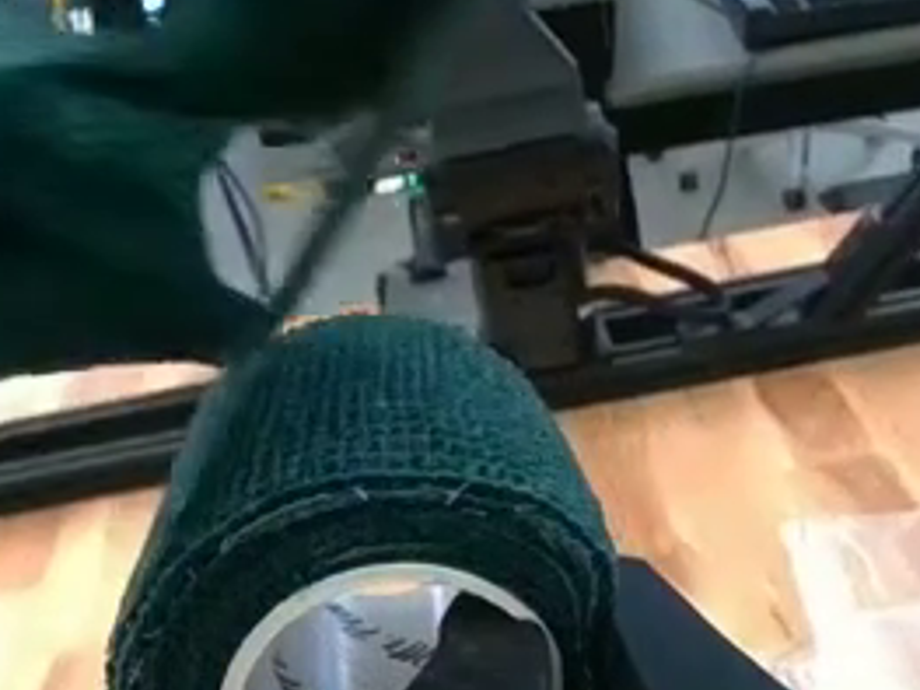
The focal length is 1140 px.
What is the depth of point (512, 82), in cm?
49.6
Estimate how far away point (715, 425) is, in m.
0.53
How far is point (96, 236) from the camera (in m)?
0.13
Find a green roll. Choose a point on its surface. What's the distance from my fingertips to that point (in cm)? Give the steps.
Where the fingertips would meet: at (565, 622), depth: about 11.0 cm
Green roll: at (376, 495), depth: about 9.5 cm
Ahead = object depth - fingertip depth = 9.5 - 11.0 = -1.5 cm
Right of the fingertips: about -1.7 cm
Down from the fingertips: about -1.3 cm
Distance = sqrt(ahead^2 + right^2 + down^2) = sqrt((-1.5)^2 + (-1.7)^2 + (-1.3)^2) = 2.6 cm
